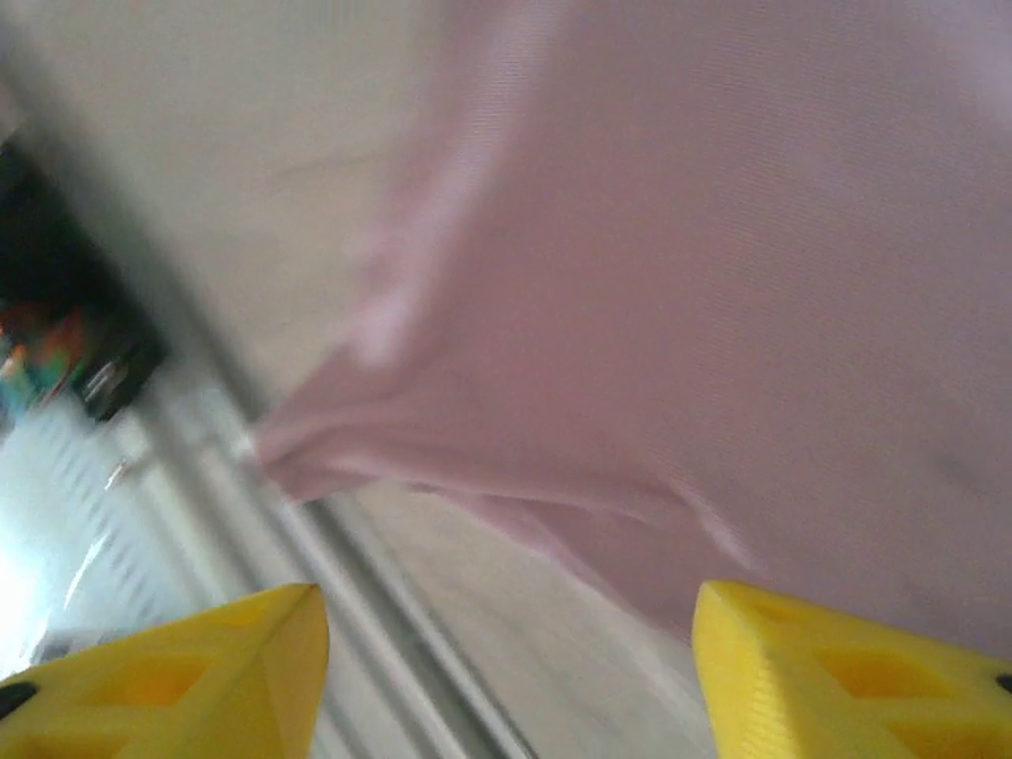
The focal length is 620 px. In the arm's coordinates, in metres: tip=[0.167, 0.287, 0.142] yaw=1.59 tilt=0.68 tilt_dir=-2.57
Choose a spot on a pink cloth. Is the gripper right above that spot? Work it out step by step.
Pink cloth: pixel (712, 285)
Spot straight below the gripper: (655, 519)
Offset right in the image ≈ 0.023 m
Offset up in the image ≈ 0.079 m
Image right, in the arm's axes = (cos(yaw), sin(yaw)) = (cos(1.59), sin(1.59)) = (-0.019, 1.000)
Image up, in the arm's axes = (-sin(yaw), cos(yaw)) = (-1.000, -0.019)
Move = offset right * image right + offset up * image up = 0.023 * (-0.019, 1.000) + 0.079 * (-1.000, -0.019) = (-0.079, 0.021) m
New position = tip + move = (0.167, 0.287) + (-0.079, 0.021) = (0.088, 0.308) m
Length of the move = sqrt((-0.079)^2 + 0.021^2) = 0.082 m
Lined up (within 0.02 m)? 0.082 >= 0.02, so no
